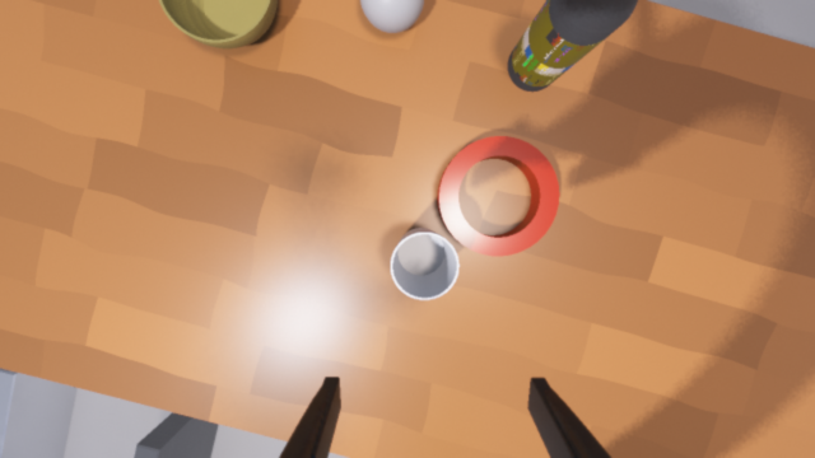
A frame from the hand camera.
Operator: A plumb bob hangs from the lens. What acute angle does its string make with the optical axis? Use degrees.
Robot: 5 deg
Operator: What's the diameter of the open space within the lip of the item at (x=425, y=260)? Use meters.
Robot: 0.051m
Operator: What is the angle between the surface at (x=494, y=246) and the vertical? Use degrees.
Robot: 90 deg
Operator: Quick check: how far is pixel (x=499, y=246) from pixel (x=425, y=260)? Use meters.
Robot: 0.073m
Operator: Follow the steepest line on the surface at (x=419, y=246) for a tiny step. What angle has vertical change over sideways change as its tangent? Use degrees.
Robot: 0 deg
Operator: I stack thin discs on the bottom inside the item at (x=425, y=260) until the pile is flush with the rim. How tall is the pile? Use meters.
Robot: 0.072m
